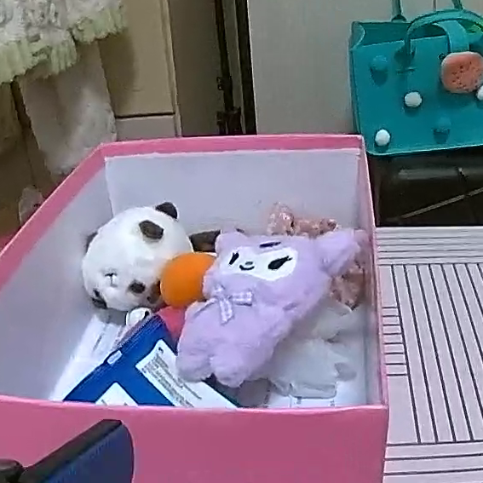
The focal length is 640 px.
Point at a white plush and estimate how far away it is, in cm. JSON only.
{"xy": [134, 246], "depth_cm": 39.4}
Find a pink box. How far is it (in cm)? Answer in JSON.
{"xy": [6, 353], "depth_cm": 30.5}
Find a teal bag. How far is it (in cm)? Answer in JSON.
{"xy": [446, 77], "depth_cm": 91.9}
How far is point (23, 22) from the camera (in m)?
0.831
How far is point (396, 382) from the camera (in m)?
0.379
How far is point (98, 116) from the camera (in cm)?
116.8
